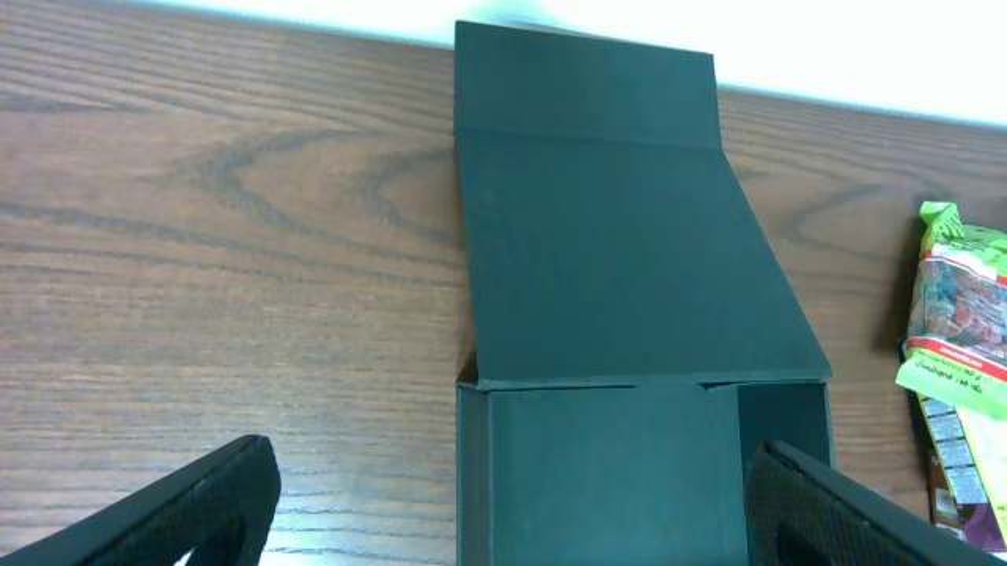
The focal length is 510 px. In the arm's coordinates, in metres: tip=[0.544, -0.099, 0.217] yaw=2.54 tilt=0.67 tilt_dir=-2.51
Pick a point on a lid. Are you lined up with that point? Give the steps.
Lid: pixel (631, 290)
Where the gripper would land if it went straight down: (411, 400)
Offset right in the image ≈ 0.113 m
Offset up in the image ≈ 0.063 m
Image right, in the arm's axes = (cos(yaw), sin(yaw)) = (cos(2.54), sin(2.54)) = (-0.824, 0.566)
Image up, in the arm's axes = (-sin(yaw), cos(yaw)) = (-0.566, -0.824)
Move = offset right * image right + offset up * image up = 0.113 * (-0.824, 0.566) + 0.063 * (-0.566, -0.824) = (-0.129, 0.012) m
Goal = tip + move = (0.544, -0.099) + (-0.129, 0.012) = (0.415, -0.087) m
Length of the move = sqrt((-0.129)^2 + 0.012^2) = 0.130 m
Lined up (within 0.02 m)? 0.130 >= 0.02, so no
